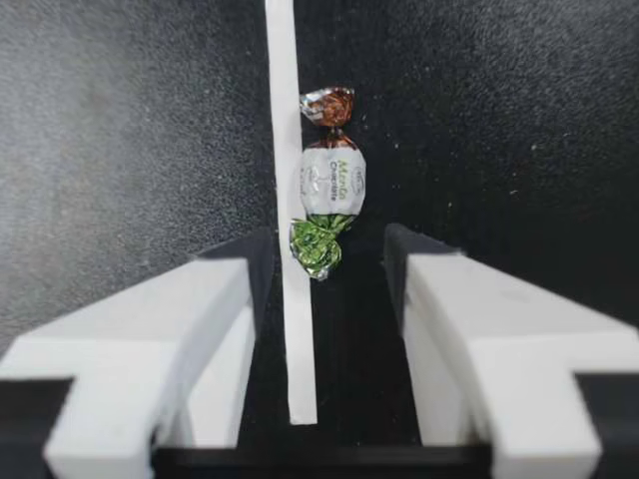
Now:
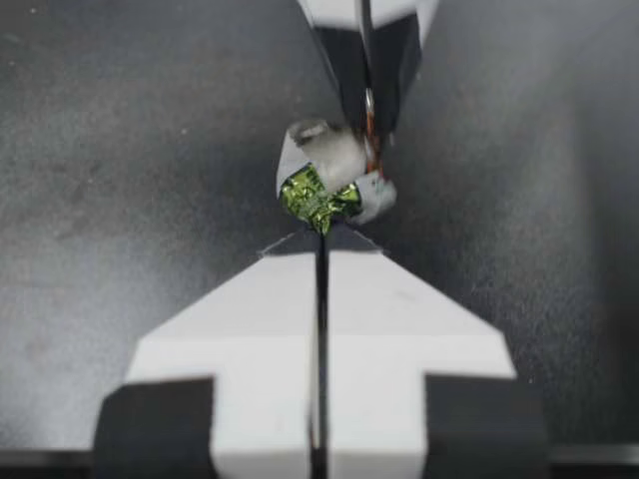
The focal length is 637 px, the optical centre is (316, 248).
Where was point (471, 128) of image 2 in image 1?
out of view
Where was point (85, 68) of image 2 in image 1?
out of view
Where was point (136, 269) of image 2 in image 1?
out of view
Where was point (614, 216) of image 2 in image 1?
out of view
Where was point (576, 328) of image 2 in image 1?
[623, 67]
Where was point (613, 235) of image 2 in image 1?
out of view
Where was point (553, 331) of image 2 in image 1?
[584, 74]
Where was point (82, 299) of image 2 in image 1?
out of view
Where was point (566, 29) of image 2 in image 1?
out of view
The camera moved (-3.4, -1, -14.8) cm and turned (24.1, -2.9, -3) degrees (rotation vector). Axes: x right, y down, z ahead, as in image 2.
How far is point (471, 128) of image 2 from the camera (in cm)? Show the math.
In image 1: out of view, so can't triangulate
Depth by eye: about 41.2 cm
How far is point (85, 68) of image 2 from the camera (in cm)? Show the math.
In image 1: out of view, so can't triangulate
Depth by eye: about 45.4 cm
